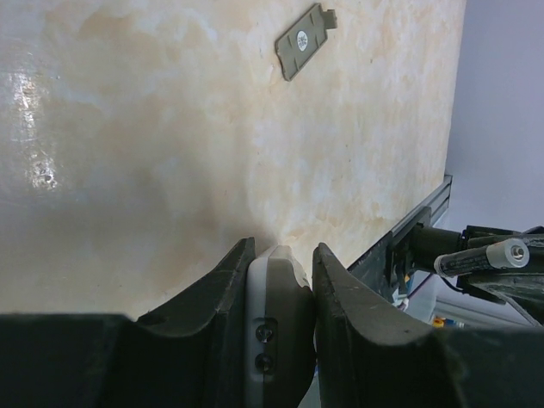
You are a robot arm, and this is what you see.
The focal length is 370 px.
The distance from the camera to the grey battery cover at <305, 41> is two hundred twenty-three millimetres.
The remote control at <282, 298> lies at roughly one hundred four millimetres from the camera.
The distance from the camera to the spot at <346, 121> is two hundred ninety-six millimetres.
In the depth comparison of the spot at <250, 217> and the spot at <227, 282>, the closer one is the spot at <227, 282>.
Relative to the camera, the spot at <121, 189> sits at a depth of one hundred forty-one millimetres.
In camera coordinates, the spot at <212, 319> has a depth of seventy-four millimetres.
